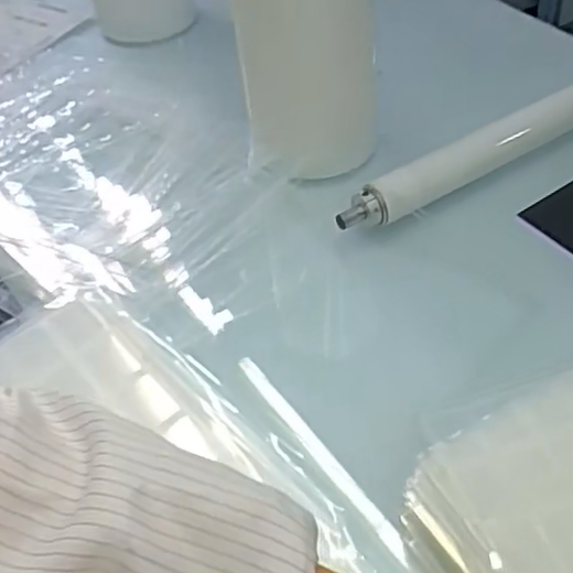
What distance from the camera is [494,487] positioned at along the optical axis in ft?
1.316

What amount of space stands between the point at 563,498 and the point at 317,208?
14.56 inches

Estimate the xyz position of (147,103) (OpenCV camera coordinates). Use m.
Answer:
(-0.156, -0.206, 0.826)

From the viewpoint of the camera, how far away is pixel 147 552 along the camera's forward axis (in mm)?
249

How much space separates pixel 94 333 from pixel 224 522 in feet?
0.877

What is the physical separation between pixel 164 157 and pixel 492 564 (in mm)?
525

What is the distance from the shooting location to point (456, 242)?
654 mm

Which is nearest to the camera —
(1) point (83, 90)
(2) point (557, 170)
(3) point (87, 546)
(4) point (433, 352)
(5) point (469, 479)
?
(3) point (87, 546)

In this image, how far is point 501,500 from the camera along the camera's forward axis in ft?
1.293

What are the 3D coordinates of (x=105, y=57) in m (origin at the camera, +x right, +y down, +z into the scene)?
(-0.234, -0.297, 0.958)

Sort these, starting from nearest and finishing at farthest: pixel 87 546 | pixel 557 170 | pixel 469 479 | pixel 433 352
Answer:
pixel 87 546 < pixel 469 479 < pixel 433 352 < pixel 557 170

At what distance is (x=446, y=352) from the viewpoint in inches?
23.28

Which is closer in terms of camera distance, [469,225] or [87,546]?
[87,546]

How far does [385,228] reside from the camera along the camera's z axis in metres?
0.669

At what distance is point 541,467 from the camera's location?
1.342 feet

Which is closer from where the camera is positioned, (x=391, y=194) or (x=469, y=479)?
(x=469, y=479)

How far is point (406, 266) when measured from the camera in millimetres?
638

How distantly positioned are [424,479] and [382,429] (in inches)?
6.08

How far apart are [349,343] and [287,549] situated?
35.5 cm

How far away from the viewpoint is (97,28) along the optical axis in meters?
1.008

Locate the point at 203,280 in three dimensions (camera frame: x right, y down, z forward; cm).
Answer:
(-7.2, -0.5, 63.6)

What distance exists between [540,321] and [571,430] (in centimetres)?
19.1

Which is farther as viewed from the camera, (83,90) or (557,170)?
(83,90)
